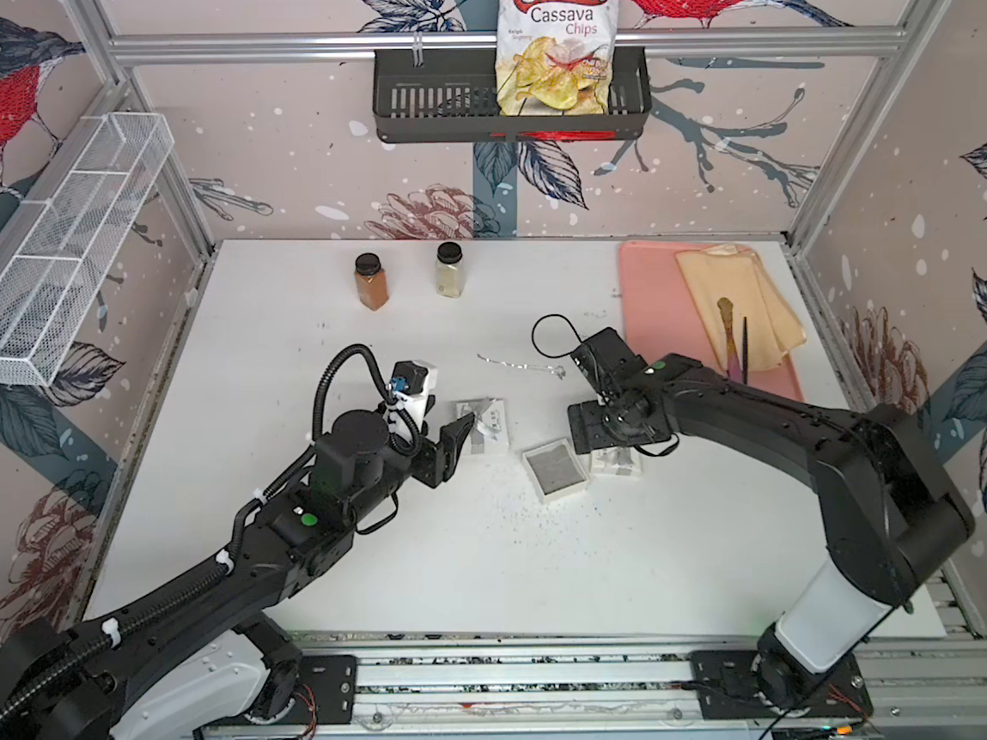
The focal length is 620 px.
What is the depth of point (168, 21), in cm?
92.4
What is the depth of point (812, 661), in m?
0.62
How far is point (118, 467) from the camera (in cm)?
98.5
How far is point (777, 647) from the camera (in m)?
0.66
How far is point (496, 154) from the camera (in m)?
1.13
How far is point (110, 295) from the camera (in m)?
0.98
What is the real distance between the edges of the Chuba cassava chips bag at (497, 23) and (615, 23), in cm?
16.2
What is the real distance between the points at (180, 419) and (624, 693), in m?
0.76
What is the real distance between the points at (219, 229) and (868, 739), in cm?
126.3
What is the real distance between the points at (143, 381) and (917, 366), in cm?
125.1
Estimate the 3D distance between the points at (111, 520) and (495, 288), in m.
0.72
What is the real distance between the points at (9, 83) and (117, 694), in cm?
72.9
